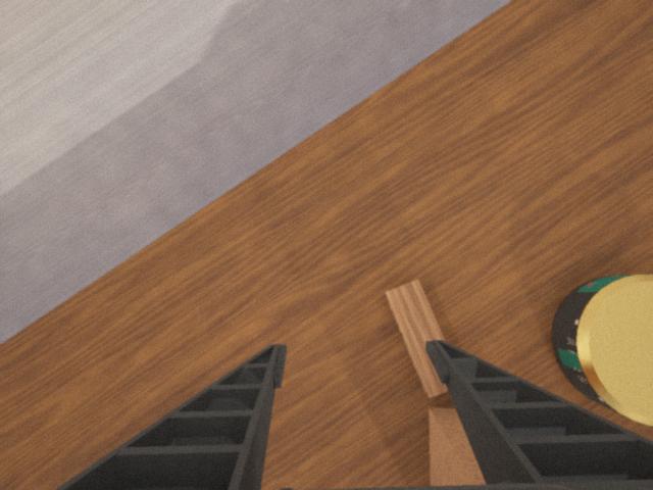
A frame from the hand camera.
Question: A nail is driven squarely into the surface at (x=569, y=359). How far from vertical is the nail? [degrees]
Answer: 90

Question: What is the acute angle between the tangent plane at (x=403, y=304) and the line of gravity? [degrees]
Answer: 90

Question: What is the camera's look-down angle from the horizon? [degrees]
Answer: 80

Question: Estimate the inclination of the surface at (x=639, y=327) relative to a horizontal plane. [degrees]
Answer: 0

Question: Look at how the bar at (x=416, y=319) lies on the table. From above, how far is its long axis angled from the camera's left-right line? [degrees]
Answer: 69

